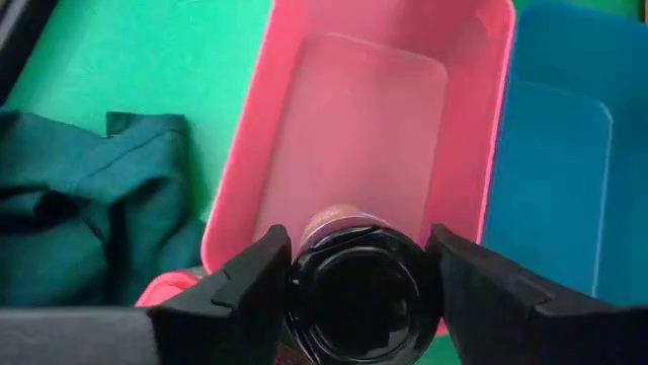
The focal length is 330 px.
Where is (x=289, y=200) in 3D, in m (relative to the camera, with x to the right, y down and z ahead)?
(-0.025, 0.010, 0.220)

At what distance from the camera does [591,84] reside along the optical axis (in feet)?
0.747

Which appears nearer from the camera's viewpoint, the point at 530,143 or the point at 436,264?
the point at 436,264

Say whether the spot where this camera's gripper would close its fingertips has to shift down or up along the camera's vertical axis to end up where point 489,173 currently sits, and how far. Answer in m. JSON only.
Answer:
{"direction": "up", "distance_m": 0.025}

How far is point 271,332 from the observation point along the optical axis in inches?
3.21

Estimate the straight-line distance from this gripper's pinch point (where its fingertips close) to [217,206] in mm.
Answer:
76

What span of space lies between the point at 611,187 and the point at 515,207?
7.2 cm

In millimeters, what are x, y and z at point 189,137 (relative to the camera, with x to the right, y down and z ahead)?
(-93, -33, 222)

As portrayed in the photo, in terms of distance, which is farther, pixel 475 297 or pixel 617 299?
pixel 617 299

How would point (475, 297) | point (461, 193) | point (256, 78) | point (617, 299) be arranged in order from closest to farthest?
point (475, 297)
point (256, 78)
point (461, 193)
point (617, 299)

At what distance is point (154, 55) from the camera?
228 mm

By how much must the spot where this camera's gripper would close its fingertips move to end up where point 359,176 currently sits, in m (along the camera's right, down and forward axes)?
(0.012, -0.025, 0.115)

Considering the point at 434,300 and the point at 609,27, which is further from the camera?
the point at 609,27

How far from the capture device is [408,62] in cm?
23.8

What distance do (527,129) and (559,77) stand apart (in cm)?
4.0

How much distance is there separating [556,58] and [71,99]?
1.062 ft

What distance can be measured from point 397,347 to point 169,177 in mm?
143

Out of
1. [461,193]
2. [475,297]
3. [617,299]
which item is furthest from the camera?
[617,299]

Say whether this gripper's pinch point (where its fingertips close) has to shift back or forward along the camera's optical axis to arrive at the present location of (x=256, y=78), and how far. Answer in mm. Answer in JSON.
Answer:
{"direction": "forward", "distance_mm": 54}

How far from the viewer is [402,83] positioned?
23.5 cm

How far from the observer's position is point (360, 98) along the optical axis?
23.2cm

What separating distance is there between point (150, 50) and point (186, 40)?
0.026 m

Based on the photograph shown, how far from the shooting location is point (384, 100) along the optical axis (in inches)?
9.17

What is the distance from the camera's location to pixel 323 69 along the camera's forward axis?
0.233 meters

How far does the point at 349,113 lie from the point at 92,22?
0.630ft

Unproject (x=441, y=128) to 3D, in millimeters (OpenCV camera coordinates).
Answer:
(80, -40, 229)

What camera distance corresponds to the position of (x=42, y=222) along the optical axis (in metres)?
0.175
